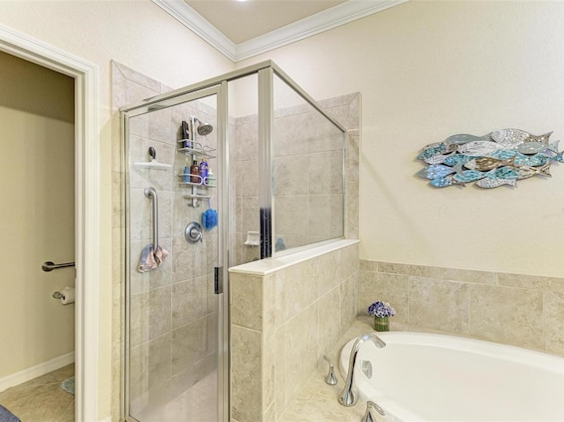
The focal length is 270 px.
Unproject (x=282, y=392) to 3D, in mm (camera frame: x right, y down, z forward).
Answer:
(0, 731, 1094)

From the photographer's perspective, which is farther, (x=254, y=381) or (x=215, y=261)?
(x=215, y=261)

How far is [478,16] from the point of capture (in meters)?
1.66

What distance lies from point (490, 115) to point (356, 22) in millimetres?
1157

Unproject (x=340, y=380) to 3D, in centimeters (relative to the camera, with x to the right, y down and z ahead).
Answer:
(28, 80, 128)

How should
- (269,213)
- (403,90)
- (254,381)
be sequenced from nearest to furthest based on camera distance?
(254,381) < (269,213) < (403,90)

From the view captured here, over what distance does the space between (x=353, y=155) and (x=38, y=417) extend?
2.57 m

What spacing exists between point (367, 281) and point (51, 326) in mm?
2453

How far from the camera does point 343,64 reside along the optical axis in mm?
2089

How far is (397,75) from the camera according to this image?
1.90 metres

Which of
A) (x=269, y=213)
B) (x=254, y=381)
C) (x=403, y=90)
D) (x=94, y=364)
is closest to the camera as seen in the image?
(x=254, y=381)

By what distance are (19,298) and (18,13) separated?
1815 mm

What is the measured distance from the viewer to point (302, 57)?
2.26 meters

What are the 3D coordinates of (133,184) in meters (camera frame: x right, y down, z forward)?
(-0.88, -0.16, 1.60)

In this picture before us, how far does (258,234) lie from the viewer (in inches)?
51.9

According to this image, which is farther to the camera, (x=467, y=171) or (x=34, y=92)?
(x=34, y=92)

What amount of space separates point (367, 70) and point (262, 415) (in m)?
2.15

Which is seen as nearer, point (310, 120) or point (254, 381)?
point (254, 381)

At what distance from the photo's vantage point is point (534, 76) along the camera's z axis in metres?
1.53

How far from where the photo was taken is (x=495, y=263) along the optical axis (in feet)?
5.33

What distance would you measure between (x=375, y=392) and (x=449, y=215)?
3.78 ft

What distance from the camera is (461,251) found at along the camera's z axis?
1.71m

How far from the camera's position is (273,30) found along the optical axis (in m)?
2.29
